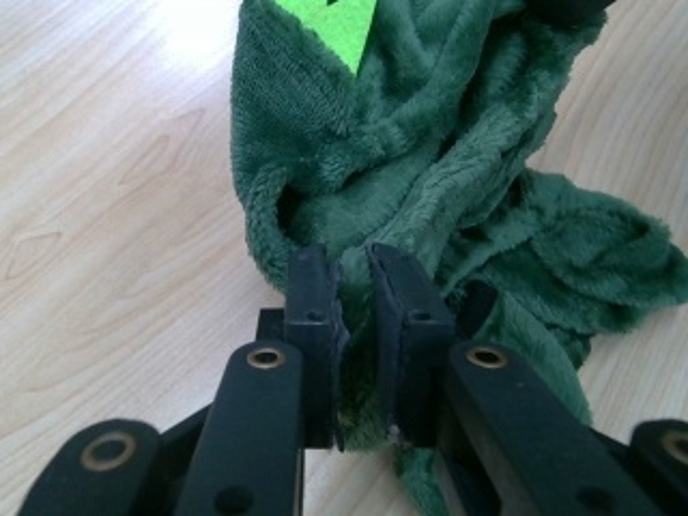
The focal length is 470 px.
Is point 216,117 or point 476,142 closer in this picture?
point 476,142

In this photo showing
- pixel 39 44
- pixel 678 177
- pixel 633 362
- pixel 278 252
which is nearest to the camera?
pixel 278 252

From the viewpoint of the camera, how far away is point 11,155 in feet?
0.766

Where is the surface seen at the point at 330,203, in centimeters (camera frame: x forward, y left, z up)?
(10.6, 0.3, 1.2)

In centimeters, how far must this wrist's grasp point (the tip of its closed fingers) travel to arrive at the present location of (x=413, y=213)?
2.4

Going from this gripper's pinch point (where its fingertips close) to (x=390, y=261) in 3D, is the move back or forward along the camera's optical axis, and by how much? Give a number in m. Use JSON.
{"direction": "back", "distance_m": 0.021}

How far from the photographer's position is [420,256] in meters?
0.105

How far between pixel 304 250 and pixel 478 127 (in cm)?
6.5

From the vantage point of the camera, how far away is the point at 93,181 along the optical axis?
0.750ft

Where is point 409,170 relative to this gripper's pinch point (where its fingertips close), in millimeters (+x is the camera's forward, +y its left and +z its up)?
(2, -16, 28)

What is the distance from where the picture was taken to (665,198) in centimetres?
23.7

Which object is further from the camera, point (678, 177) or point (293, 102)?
point (678, 177)

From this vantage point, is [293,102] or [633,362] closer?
[293,102]

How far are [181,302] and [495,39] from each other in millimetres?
157

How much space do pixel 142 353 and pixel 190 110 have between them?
13.6cm

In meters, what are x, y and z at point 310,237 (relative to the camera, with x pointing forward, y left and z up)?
(0.102, 0.008, 0.005)

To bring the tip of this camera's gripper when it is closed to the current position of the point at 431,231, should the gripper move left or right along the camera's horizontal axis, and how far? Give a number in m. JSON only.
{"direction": "right", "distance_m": 0.020}

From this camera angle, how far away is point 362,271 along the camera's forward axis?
0.096 m

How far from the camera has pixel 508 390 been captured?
2.52 inches

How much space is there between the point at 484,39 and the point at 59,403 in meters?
0.202

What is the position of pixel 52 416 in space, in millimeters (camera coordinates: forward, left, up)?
(180, 120, -65)

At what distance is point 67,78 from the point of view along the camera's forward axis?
0.258 m

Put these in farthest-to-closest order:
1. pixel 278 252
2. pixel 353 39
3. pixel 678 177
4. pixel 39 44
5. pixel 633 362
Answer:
1. pixel 39 44
2. pixel 678 177
3. pixel 633 362
4. pixel 353 39
5. pixel 278 252

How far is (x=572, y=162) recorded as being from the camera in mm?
245

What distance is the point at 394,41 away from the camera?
12.9 cm

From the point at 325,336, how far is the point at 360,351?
1.9 cm

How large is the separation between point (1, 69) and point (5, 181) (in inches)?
3.39
